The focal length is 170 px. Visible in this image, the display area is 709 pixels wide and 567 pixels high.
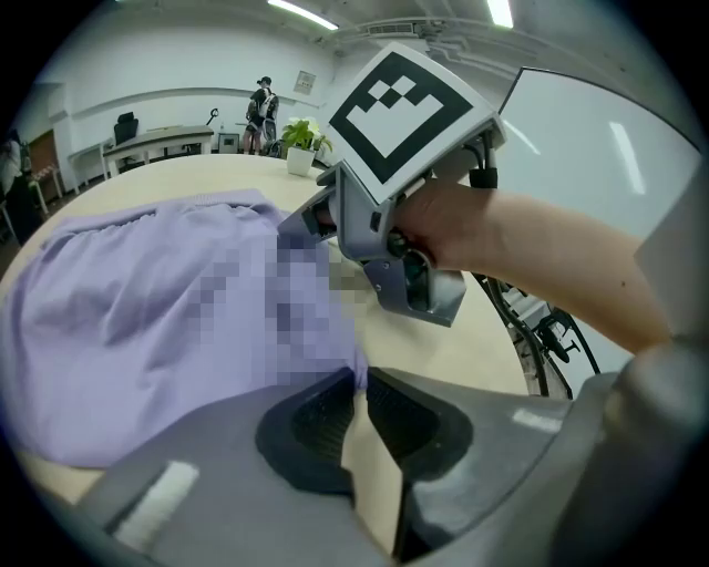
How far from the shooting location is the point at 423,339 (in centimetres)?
16.3

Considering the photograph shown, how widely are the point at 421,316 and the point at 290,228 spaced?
0.14 metres

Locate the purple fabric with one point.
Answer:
(145,298)

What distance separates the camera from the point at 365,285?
186 millimetres

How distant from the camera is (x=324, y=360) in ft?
0.38

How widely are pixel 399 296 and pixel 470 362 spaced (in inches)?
5.47

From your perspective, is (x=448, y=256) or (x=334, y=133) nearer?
(x=334, y=133)

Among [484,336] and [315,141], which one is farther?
[315,141]

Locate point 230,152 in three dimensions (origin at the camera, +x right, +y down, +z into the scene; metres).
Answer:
(-2.626, -2.798, 2.429)

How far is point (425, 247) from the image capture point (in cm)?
9.9

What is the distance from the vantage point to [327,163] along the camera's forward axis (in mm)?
3681

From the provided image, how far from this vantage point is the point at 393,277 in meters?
0.11

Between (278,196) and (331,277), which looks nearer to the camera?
(331,277)

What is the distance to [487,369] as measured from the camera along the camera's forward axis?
0.17 m

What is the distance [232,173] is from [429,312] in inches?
17.83

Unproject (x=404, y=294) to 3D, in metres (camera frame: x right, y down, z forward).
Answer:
(0.033, 0.005, 0.112)

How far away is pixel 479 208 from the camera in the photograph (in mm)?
74

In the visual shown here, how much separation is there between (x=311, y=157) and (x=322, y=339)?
17.06 inches
